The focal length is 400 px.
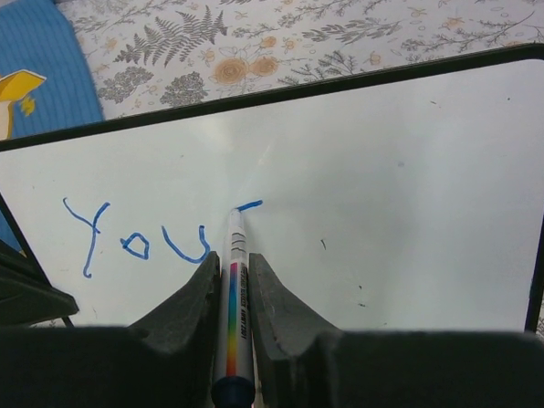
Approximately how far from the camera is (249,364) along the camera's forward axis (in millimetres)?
88

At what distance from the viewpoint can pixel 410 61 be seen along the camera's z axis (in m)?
0.424

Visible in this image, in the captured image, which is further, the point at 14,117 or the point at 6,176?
the point at 14,117

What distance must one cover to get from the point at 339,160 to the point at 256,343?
0.126 m

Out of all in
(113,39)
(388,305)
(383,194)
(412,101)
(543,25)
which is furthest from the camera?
(113,39)

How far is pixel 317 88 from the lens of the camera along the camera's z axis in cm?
18.0

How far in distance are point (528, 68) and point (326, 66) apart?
292mm

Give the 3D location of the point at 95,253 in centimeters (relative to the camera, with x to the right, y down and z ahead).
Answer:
(-11.1, 3.1, 23.7)

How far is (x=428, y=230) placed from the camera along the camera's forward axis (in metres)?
0.207

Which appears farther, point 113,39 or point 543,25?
point 113,39

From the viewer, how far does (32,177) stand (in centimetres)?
21.6

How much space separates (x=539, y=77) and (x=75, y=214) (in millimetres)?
239

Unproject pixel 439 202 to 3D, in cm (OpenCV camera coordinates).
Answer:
(8.1, -0.1, 19.9)

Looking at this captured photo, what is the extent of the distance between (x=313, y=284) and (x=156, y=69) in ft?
1.240

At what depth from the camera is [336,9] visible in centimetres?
47.7

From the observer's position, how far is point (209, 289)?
102mm

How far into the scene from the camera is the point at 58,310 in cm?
25.6

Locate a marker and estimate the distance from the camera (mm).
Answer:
[237,302], 113 mm
